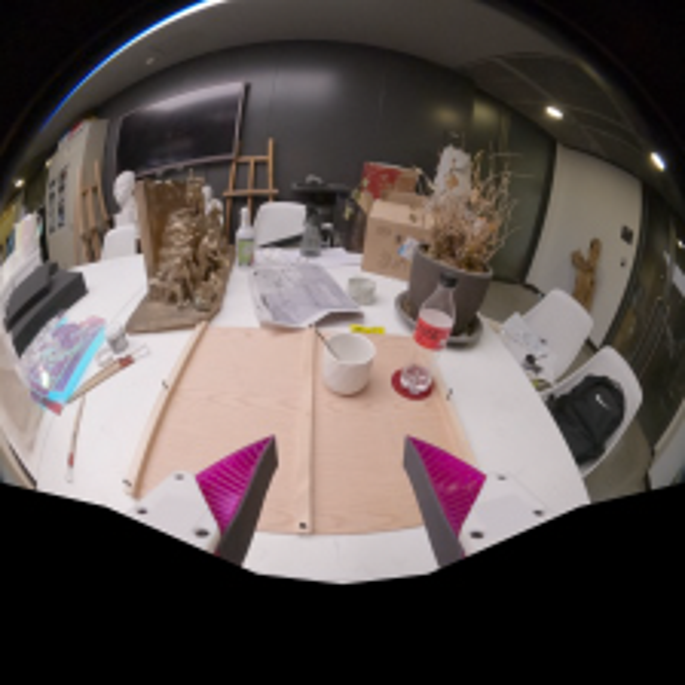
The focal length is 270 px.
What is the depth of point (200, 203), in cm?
67.7
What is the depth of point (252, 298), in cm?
73.1
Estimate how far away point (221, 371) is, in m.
0.50
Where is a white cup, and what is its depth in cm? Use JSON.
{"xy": [347, 371], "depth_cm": 44.3}
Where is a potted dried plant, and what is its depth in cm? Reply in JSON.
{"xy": [469, 224], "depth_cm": 59.8}
